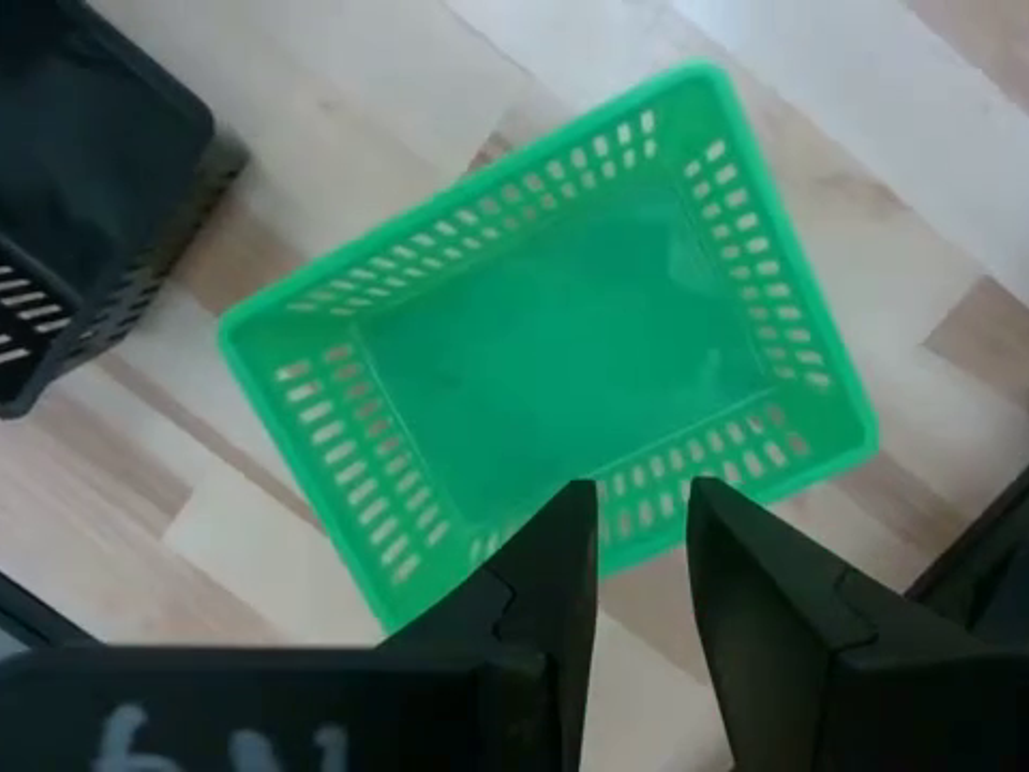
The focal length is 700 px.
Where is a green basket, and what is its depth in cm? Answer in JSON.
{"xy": [567, 329], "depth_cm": 24.6}
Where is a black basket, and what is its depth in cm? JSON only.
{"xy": [63, 168], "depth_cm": 24.7}
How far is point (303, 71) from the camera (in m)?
0.235
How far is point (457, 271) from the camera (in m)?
0.243
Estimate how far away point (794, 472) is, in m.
0.196
